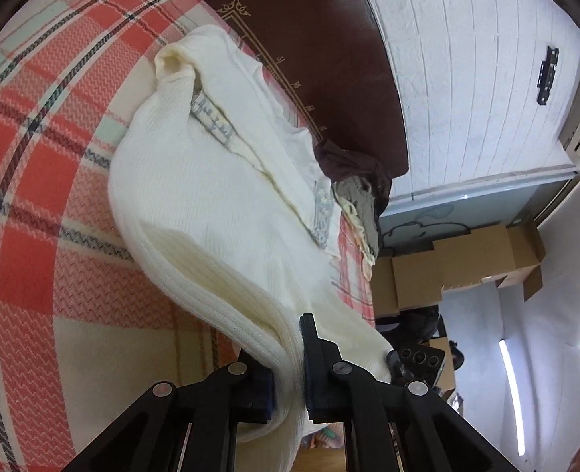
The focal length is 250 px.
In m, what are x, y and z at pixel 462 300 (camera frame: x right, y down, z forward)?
(1.749, 0.617, 1.969)

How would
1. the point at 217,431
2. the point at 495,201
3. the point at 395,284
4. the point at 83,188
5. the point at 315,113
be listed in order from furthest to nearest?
1. the point at 395,284
2. the point at 495,201
3. the point at 315,113
4. the point at 83,188
5. the point at 217,431

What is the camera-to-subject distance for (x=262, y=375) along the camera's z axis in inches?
3.26

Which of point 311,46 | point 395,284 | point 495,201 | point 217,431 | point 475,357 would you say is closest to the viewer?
point 217,431

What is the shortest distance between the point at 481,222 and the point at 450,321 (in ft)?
4.19

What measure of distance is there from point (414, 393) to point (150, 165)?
190mm

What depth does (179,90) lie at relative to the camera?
0.16 m

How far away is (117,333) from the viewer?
0.10 metres

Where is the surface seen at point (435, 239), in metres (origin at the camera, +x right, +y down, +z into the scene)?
(0.909, 0.010, 1.347)

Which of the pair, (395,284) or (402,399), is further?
(395,284)

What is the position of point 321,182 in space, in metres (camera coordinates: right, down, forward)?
(0.064, -0.109, 0.495)

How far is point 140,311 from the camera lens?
12.0 cm

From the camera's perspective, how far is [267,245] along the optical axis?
0.26 metres

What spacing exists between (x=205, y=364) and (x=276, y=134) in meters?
0.29

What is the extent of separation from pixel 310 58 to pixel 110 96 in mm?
441

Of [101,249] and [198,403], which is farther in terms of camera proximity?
[101,249]

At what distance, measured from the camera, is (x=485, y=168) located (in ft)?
2.50

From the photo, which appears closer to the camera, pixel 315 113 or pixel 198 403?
pixel 198 403

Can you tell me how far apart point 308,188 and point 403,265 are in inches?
47.40

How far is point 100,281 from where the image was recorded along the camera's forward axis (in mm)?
101

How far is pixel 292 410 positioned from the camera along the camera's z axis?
8.7 cm

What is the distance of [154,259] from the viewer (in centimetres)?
9.6

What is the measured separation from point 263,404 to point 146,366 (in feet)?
0.29
